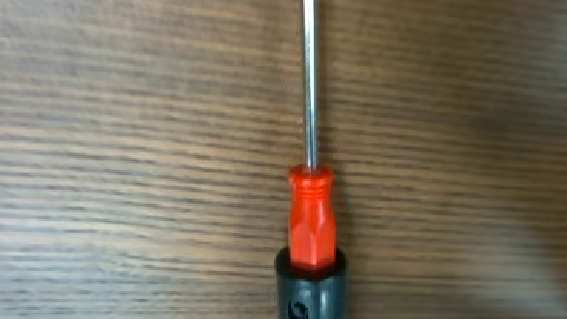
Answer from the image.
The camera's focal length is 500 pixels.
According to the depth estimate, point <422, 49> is 111 mm from the camera.
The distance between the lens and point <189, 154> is 119 mm.
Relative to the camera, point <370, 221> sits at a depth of 128 mm.
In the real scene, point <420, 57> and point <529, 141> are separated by 37 mm, point to point.
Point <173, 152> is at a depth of 119 mm.
